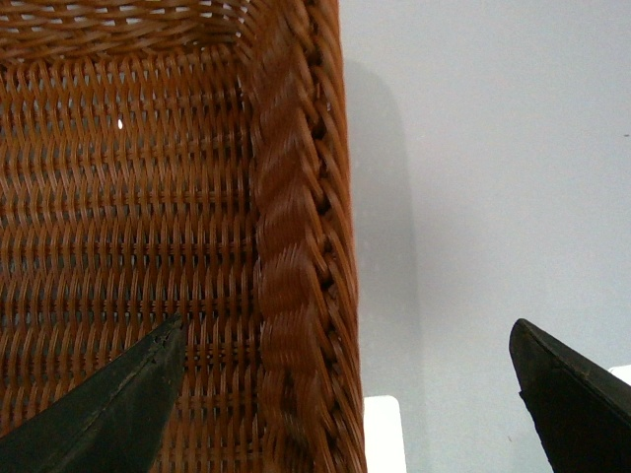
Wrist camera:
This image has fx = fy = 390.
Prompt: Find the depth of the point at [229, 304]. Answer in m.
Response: Somewhere near 0.170m.

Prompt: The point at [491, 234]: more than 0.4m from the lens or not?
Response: Nope

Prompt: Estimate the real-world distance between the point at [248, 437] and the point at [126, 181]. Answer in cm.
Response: 12.4cm

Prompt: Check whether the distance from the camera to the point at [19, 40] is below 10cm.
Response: Nope

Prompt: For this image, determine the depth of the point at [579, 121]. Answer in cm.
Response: That's 20.2cm.

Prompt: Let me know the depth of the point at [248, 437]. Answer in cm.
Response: Roughly 16.4cm from the viewpoint.

